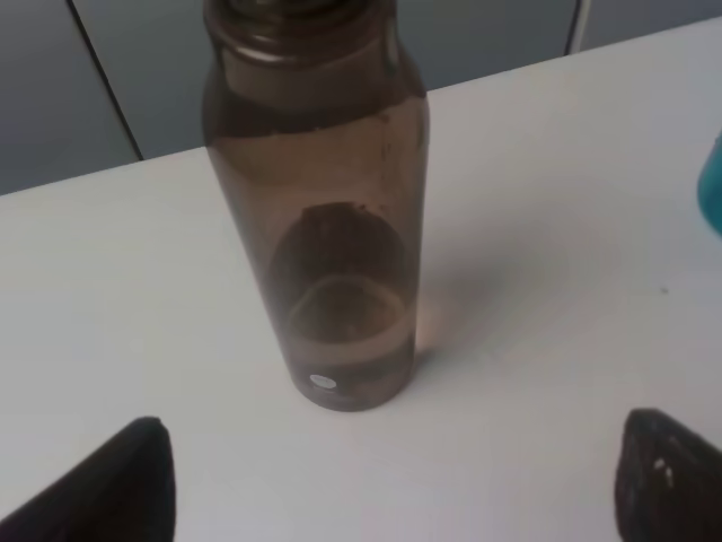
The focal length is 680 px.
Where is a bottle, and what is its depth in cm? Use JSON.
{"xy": [317, 107], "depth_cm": 16.3}
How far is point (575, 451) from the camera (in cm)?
29.7
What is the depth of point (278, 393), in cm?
31.3
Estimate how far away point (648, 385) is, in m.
0.312
